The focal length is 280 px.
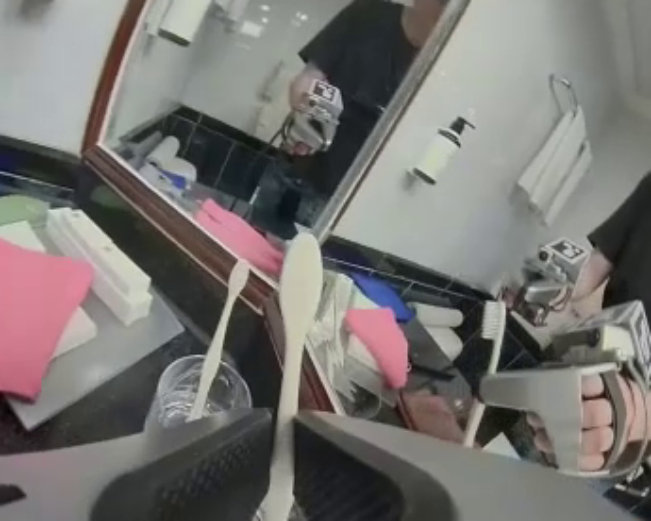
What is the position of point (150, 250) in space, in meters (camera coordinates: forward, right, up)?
(0.337, -0.233, 0.014)

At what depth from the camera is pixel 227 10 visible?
0.728 m

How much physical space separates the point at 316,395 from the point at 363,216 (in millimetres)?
534

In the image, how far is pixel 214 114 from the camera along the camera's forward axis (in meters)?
1.361

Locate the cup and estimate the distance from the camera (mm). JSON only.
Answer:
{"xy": [193, 391], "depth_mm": 217}

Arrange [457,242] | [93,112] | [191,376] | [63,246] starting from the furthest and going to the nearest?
[457,242] > [93,112] > [63,246] > [191,376]

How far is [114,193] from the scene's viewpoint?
13.26 inches

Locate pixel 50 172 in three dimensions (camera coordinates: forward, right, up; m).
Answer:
(0.331, -0.447, 0.149)

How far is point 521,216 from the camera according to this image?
1.086 metres

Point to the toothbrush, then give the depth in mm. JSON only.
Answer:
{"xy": [293, 323], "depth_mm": 102}

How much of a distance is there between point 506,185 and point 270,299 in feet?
3.156

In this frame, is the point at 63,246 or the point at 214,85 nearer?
the point at 63,246

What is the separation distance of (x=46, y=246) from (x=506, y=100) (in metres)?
1.020

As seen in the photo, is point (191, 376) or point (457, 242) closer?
point (191, 376)

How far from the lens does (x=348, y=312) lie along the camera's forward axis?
0.490 metres

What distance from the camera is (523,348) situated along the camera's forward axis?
1259mm

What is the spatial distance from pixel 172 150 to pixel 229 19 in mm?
593

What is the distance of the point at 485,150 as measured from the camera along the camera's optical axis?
747 mm

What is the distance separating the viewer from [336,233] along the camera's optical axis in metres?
0.698
